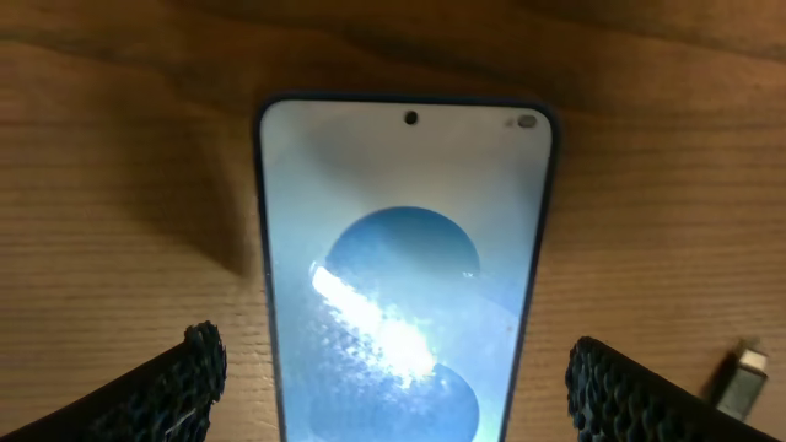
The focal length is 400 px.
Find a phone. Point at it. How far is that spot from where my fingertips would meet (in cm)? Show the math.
Where the fingertips would meet: at (391, 363), depth: about 9.5 cm
Phone: at (405, 179), depth: about 10.3 cm
Forward = object depth - fingertip depth = 10.3 - 9.5 = 0.8 cm
Right of the fingertips: about 0.4 cm
Down from the fingertips: about -4.5 cm
Distance = sqrt(forward^2 + right^2 + down^2) = sqrt(0.8^2 + 0.4^2 + (-4.5)^2) = 4.6 cm
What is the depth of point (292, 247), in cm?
10.5
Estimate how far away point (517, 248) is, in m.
0.112
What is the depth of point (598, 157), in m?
0.112
